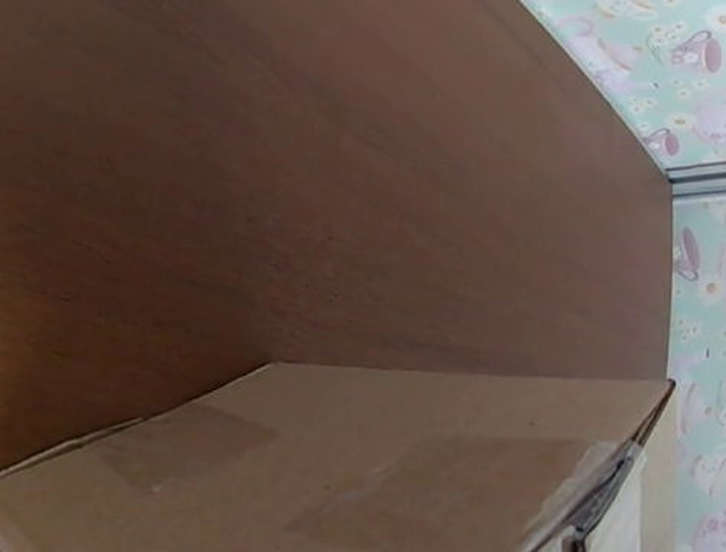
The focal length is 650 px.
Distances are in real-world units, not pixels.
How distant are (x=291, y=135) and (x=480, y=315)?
164 millimetres

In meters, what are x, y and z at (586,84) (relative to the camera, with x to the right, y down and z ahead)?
(0.195, -0.166, 0.520)

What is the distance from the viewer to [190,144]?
0.240 meters

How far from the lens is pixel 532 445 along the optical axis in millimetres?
141

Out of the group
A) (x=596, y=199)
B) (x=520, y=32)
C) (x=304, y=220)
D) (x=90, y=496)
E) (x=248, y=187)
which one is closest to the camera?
(x=90, y=496)

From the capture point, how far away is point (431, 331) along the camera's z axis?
340 millimetres

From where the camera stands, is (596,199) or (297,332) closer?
(297,332)

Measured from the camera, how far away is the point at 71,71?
0.667ft

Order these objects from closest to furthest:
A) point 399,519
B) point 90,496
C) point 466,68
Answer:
point 399,519 → point 90,496 → point 466,68

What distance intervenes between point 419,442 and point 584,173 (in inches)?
15.73

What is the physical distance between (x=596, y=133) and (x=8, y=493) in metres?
0.510

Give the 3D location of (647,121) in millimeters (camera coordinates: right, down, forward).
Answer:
(315, -170, 646)

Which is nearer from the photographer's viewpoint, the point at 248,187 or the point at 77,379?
the point at 77,379

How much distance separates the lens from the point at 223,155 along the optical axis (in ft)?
0.824

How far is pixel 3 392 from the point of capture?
18.2 cm

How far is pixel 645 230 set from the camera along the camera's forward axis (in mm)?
607

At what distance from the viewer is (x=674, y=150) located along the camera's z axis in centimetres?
69.8

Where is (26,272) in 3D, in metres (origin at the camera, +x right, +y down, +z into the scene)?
(-0.110, -0.001, 0.191)

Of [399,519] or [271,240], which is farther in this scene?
[271,240]

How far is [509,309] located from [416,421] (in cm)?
24.1

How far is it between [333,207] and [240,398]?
0.104 metres

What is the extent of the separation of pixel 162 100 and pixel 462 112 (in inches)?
7.79

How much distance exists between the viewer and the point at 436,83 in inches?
13.99
